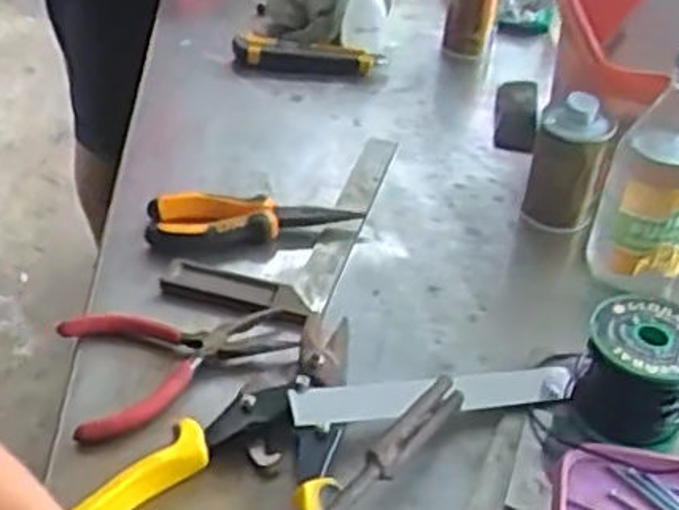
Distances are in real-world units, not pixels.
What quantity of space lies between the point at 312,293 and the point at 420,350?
8.4cm

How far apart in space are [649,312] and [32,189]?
168.5cm

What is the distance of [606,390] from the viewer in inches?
22.21

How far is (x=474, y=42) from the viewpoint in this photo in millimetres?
939

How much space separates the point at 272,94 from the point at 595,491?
509 mm

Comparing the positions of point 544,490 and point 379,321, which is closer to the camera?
point 544,490

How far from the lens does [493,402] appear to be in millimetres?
559

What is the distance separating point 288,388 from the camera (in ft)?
1.762

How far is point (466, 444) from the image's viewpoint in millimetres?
538

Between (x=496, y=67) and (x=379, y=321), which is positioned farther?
(x=496, y=67)

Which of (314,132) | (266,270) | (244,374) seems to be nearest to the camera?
(244,374)

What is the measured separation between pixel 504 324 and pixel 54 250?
4.488ft

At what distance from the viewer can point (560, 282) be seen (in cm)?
66.0

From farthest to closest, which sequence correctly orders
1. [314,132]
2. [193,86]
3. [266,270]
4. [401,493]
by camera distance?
[193,86] → [314,132] → [266,270] → [401,493]

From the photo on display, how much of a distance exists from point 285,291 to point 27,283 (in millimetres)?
1268

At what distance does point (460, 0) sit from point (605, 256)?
44.1cm

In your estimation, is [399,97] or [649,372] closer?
[649,372]

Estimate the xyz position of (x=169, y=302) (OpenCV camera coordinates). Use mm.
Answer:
(-117, 33, 625)

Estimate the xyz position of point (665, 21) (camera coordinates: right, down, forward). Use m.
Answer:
(0.277, -0.199, 0.786)

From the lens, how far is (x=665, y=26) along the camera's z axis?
0.786 metres

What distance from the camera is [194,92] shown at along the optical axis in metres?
0.913

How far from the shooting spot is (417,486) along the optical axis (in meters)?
0.504

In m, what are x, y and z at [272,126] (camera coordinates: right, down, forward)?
(-0.062, -0.120, 0.849)
